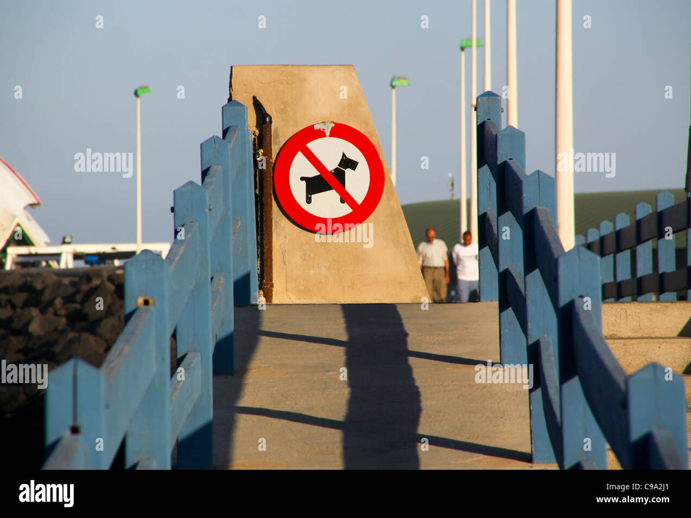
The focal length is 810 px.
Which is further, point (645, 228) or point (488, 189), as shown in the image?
point (645, 228)

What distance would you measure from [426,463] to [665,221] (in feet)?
16.7

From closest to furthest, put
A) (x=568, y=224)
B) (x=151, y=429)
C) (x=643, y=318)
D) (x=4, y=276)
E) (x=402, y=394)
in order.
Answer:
(x=151, y=429) → (x=402, y=394) → (x=643, y=318) → (x=568, y=224) → (x=4, y=276)

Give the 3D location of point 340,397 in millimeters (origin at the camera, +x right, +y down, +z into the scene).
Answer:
(-25, 696, 4047)

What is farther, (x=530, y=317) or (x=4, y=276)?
(x=4, y=276)

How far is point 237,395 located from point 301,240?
3.69 meters

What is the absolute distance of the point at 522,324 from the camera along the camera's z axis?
3.72 metres

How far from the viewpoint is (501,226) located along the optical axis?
4.42m

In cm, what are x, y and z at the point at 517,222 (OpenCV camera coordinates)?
(85, -18, 395)

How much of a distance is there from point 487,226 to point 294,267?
282 cm

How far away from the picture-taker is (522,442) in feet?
11.4

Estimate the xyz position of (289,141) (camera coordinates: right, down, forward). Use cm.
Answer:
(-54, -112, 764)

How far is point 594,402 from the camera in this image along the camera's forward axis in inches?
91.1

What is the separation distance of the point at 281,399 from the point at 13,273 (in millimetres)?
19399

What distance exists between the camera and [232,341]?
4546 millimetres

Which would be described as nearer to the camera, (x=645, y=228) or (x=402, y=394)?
(x=402, y=394)

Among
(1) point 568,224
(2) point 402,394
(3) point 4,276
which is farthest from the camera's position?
(3) point 4,276

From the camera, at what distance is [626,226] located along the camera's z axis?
935 cm

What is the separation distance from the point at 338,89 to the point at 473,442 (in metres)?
5.13

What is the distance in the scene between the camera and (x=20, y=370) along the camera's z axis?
17879mm

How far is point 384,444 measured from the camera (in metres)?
3.42

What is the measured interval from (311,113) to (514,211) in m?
4.31
